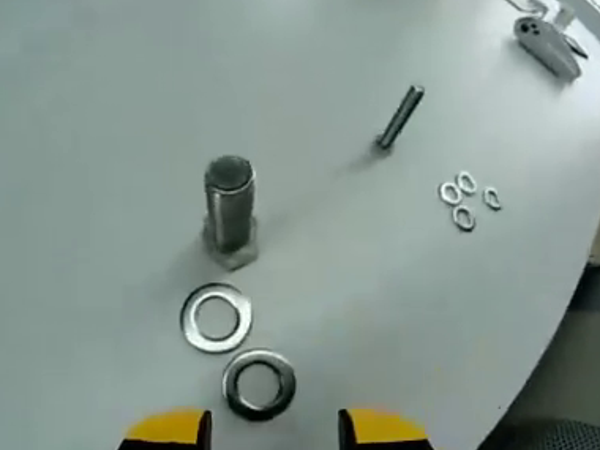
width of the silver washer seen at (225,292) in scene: 3.7 cm.
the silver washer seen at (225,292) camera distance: 17.5 cm.
